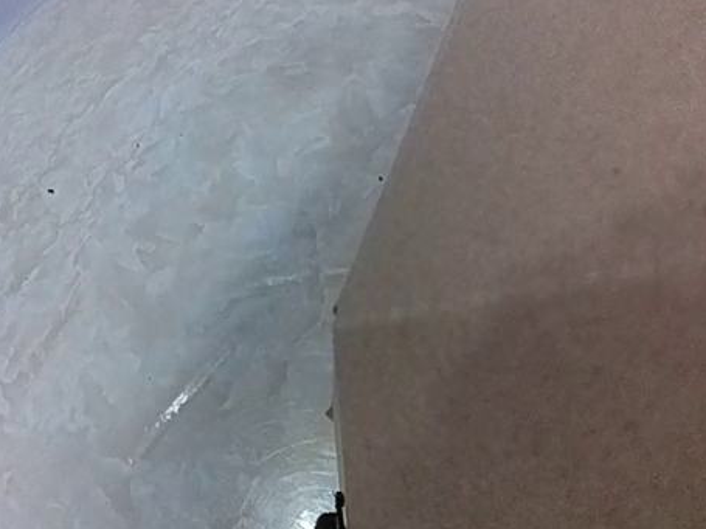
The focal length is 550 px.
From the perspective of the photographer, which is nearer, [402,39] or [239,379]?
[239,379]

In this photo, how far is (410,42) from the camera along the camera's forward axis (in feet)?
1.05

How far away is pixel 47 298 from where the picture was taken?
10.83 inches

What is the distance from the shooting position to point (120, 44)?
0.38 meters

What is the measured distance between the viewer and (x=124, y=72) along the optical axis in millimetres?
359

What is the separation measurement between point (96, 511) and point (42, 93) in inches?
12.60

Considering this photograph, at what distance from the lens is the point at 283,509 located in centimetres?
20.6

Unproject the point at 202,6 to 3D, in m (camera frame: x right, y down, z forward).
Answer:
(-0.116, -0.199, 0.381)

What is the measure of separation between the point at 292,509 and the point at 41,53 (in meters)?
0.43

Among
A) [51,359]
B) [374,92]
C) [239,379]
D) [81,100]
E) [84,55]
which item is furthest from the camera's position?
[84,55]

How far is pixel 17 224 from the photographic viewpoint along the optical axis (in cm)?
30.8

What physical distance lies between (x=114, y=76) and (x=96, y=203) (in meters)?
0.12

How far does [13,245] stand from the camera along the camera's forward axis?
0.30 metres

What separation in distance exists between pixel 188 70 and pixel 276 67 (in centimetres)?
6.5

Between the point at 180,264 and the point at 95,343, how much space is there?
0.06m

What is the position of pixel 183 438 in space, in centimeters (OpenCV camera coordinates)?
(-7.4, 7.7, 22.7)

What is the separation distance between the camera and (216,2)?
380 mm

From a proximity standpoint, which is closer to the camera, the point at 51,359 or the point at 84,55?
the point at 51,359

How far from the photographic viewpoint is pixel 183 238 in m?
0.28

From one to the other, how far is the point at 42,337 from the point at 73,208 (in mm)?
83

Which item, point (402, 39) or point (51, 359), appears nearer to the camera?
point (51, 359)

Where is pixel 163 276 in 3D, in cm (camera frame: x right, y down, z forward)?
(-9.6, 0.6, 26.8)

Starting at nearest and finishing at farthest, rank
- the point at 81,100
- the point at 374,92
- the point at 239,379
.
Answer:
the point at 239,379 < the point at 374,92 < the point at 81,100
